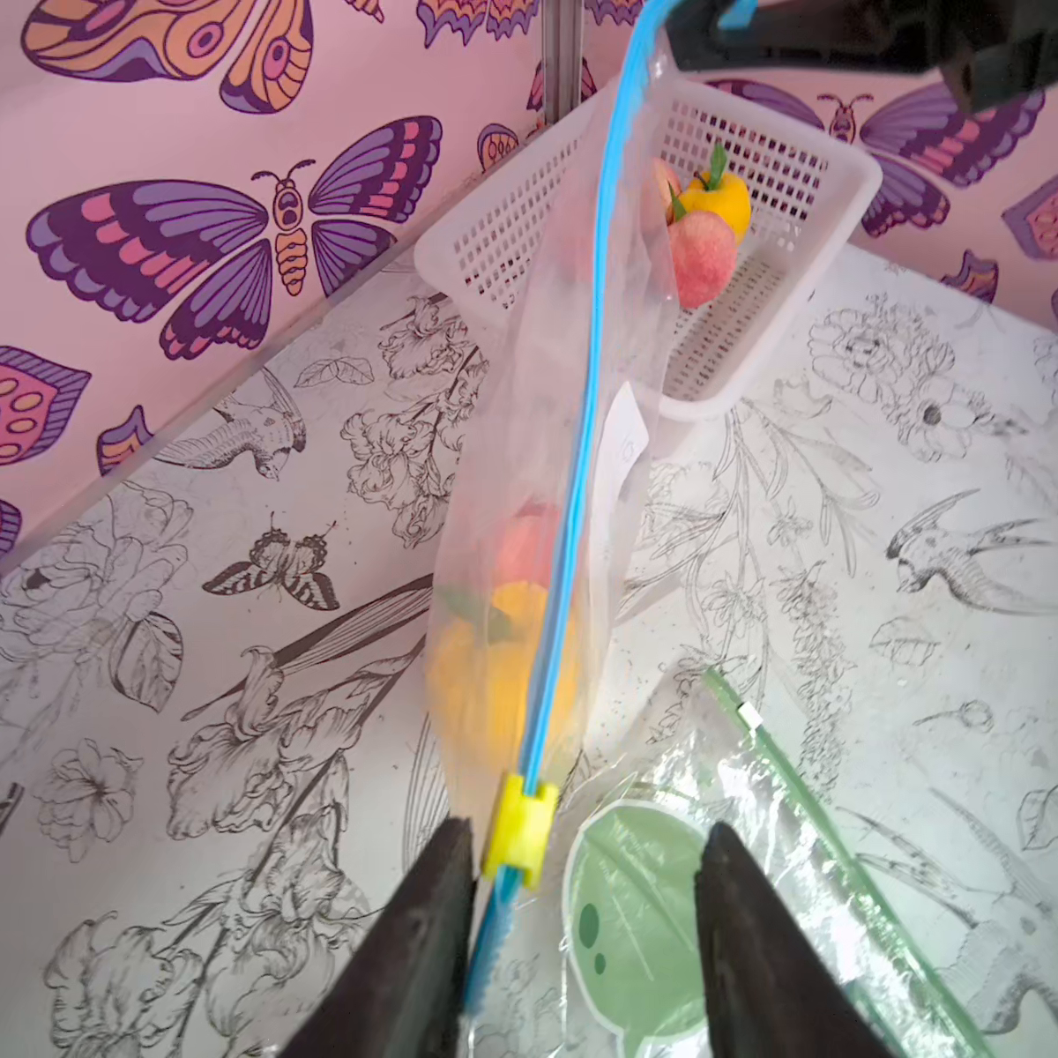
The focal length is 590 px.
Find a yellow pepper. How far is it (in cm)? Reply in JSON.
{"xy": [719, 192], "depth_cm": 54.3}
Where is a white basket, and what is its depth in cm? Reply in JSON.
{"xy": [808, 174], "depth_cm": 55.4}
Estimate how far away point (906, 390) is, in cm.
53.5
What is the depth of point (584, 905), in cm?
30.9
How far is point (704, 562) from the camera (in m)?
0.444
